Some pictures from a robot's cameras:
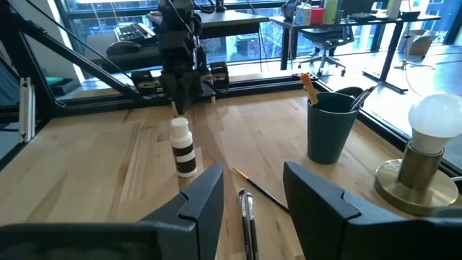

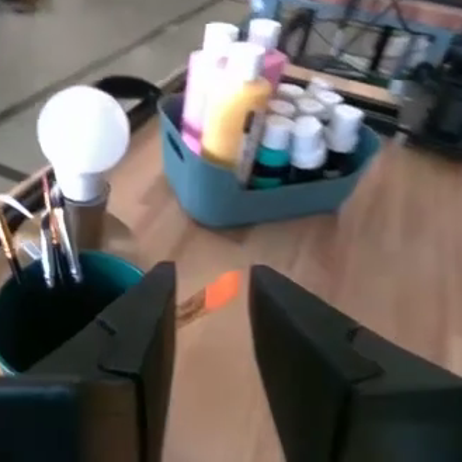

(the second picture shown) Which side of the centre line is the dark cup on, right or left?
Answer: Left
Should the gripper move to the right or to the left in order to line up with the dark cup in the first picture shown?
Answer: Right
